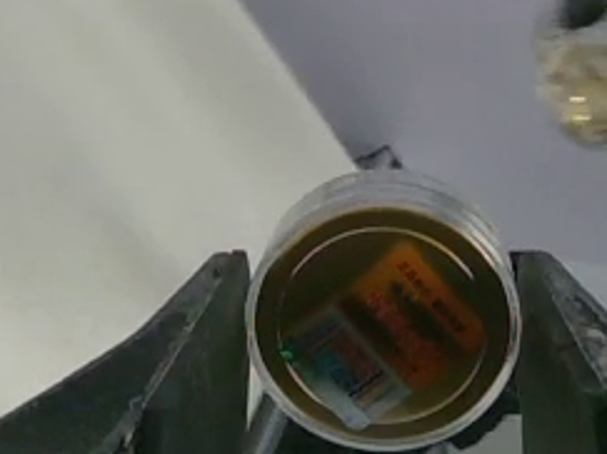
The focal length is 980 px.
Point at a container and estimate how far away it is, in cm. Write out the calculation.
Location: (385, 310)
Edges: (383, 170), (383, 450)
Apparent size = 450 - 170 = 280 px
True size ≈ 4.0 cm
Distance = focal length · true size / apparent size = 980 · 4.0 / 280 = 14.0 cm
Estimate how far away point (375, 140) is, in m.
0.857
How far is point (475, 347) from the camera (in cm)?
10.2
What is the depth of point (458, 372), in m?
0.095
